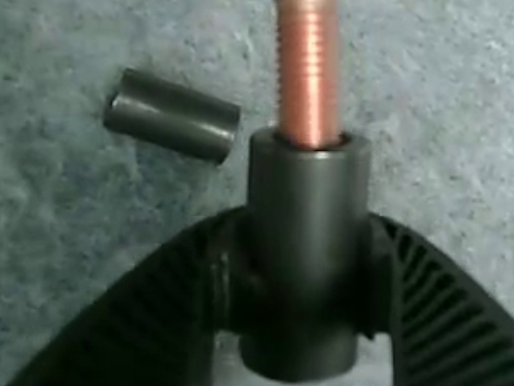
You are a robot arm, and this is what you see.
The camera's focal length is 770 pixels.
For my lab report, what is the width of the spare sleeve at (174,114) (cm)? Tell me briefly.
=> The spare sleeve at (174,114) is roughly 1.7 cm across.
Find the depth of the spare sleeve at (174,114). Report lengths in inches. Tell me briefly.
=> From the lens, the spare sleeve at (174,114) is about 8.0 in away.
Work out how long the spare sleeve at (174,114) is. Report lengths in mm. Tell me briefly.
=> The real-world length of the spare sleeve at (174,114) comes to approximately 34 mm.
